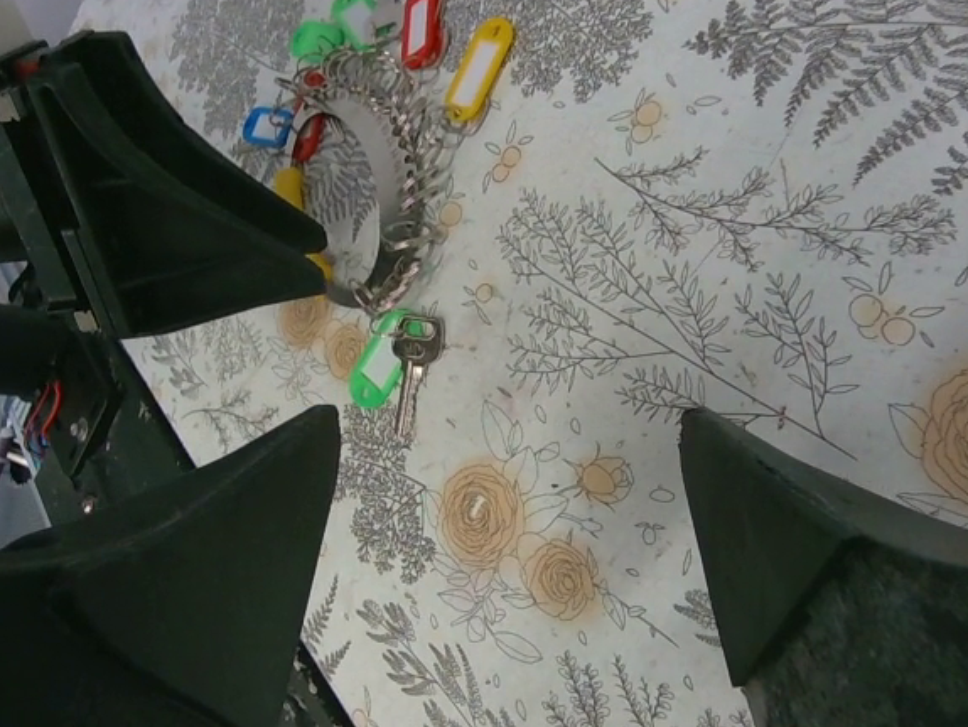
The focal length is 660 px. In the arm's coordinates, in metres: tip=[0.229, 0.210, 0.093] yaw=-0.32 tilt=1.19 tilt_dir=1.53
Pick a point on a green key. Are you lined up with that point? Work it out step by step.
Green key: pixel (380, 370)
Spot straight below the gripper: (658, 445)
Gap right in the picture ≈ -0.127 m
Gap up in the picture ≈ 0.038 m
Picture right, in the arm's axes = (cos(yaw), sin(yaw)) = (cos(-0.32), sin(-0.32)) = (0.949, -0.315)
Picture up, in the arm's axes = (-sin(yaw), cos(yaw)) = (0.315, 0.949)
Move = gap right × picture right + gap up × picture up = -0.127 × (0.949, -0.315) + 0.038 × (0.315, 0.949) = (-0.109, 0.076) m
Goal = tip + move = (0.229, 0.210) + (-0.109, 0.076) = (0.120, 0.286) m
Length of the move = √((-0.109)² + 0.076²) = 0.133 m
Lined up (within 0.02 m)? 0.133 ≥ 0.02, so no
